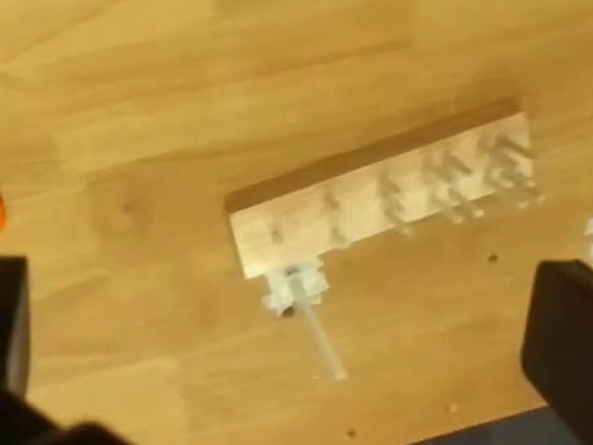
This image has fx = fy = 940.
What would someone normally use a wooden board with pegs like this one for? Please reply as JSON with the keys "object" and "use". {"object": "wooden board with pegs", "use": "holding or stacking pieces with holes on its pegs"}
If you measured straight from point (222, 366) to the pegged wooden stand seen at (364, 200) with a ruler, what would you get? Tell me briefly. About 15.8cm, straight-line.
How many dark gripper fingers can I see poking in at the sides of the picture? Two gripper fingers.
Is the camera more than 160cm away from the pegged wooden stand seen at (364, 200)? Reply YES or NO. NO.
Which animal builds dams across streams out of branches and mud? Beavers build dams across streams out of branches and mud.
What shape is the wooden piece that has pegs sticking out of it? It is a long, narrow rectangular block.
Please tell me the depth of point (362, 207) as seen from the camera. Tell me briefly. Around 66.0cm.
